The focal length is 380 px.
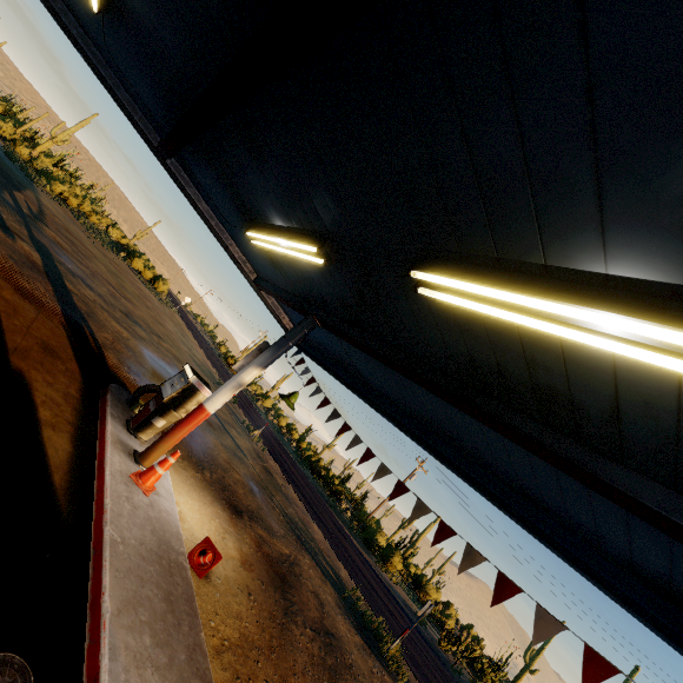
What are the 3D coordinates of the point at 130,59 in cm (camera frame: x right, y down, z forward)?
(-334, -445, 590)

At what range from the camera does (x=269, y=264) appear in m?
8.05

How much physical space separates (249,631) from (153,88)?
337 inches

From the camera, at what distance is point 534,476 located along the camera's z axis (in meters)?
4.50

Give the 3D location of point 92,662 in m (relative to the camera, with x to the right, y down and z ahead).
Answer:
(-2.09, 2.68, 3.10)

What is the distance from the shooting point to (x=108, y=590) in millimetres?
3646

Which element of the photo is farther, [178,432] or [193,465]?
[193,465]

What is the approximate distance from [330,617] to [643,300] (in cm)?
987

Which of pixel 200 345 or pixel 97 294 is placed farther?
pixel 200 345

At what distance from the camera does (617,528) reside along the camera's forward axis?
12.2 feet

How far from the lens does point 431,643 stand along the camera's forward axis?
19.9 meters

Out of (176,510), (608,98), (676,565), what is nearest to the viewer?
(608,98)

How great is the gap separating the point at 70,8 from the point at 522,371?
955 cm

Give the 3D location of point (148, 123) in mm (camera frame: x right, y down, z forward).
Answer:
(-4070, -4611, 7897)

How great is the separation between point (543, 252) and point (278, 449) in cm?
2694

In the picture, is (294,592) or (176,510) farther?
(294,592)

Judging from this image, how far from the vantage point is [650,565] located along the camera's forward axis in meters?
3.73

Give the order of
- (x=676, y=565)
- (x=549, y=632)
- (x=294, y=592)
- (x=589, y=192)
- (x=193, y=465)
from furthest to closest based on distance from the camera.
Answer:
(x=193, y=465), (x=294, y=592), (x=549, y=632), (x=676, y=565), (x=589, y=192)

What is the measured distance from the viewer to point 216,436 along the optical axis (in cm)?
1342

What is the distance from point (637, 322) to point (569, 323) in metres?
0.37

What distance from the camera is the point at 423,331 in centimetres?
418

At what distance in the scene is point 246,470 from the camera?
1325 centimetres

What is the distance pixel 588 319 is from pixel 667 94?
3.23 feet
